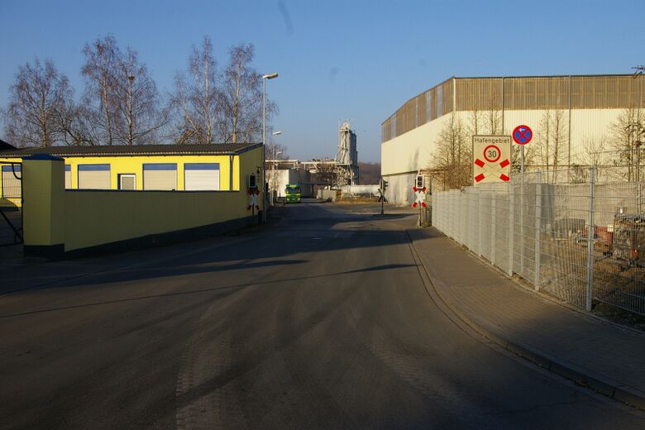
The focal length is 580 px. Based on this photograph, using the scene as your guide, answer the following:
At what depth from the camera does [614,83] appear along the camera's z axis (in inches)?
2133

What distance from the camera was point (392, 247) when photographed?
2167 cm

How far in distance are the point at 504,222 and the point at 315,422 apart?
9.40 metres

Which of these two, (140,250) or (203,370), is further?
(140,250)

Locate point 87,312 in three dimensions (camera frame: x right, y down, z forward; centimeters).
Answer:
(-367, 152, 912)

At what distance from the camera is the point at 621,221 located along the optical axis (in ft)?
25.7

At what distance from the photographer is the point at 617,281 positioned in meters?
8.27

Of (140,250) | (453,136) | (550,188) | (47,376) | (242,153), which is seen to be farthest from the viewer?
(453,136)

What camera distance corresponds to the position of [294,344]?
7.19m

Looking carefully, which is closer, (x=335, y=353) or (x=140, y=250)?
(x=335, y=353)

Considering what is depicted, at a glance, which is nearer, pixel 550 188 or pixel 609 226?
pixel 609 226

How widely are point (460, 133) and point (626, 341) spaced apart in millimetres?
41153

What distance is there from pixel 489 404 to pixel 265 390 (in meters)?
2.01

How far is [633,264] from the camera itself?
7586 mm

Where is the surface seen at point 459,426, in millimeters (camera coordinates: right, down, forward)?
(1083, 1672, 4625)

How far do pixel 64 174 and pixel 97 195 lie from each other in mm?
2049

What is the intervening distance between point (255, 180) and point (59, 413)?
2835cm

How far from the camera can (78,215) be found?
1670cm

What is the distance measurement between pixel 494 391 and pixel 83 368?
13.6 feet

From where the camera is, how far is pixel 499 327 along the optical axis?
26.1ft

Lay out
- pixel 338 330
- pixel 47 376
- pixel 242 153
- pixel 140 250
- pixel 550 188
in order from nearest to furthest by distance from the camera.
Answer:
pixel 47 376 → pixel 338 330 → pixel 550 188 → pixel 140 250 → pixel 242 153

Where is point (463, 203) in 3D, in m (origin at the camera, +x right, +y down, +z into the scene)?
(4.72, -0.40, 19.55)

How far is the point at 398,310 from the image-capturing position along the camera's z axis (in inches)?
377
